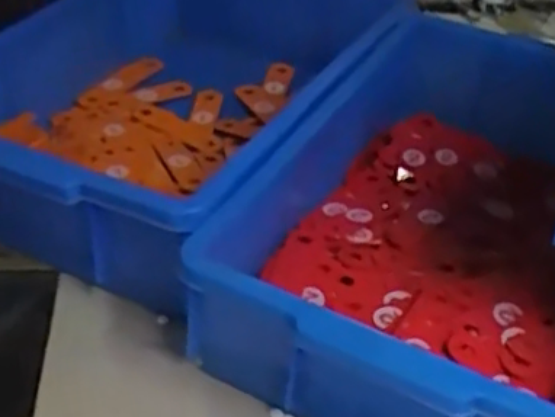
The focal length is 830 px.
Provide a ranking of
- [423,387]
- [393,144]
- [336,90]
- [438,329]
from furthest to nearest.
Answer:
[393,144], [336,90], [438,329], [423,387]

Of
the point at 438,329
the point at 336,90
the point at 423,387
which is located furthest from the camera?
the point at 336,90

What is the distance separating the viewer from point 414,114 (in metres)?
0.71

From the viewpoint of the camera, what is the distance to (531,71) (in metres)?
0.75

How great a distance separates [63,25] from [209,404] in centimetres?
33.6

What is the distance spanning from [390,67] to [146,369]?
301 millimetres

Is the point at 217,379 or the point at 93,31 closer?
the point at 217,379

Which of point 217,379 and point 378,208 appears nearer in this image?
point 217,379

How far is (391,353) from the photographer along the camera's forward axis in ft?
1.28

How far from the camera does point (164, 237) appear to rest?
47.2 centimetres

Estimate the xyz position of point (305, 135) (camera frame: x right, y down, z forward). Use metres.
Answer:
(0.018, -0.046, 0.536)

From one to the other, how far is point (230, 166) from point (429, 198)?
0.20 metres

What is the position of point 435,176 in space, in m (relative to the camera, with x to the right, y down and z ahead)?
(0.121, -0.024, 0.658)

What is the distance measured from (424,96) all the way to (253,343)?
13.44 inches

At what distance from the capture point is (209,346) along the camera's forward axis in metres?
0.47

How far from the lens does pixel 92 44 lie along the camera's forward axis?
70.4cm

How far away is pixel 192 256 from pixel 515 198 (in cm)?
30.8

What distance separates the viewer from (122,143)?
0.65 m

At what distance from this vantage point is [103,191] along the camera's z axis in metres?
0.46

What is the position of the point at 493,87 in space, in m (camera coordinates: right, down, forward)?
(0.185, -0.103, 0.741)

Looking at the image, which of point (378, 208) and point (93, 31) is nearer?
point (378, 208)

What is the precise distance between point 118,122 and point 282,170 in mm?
222

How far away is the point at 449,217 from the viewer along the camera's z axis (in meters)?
0.60
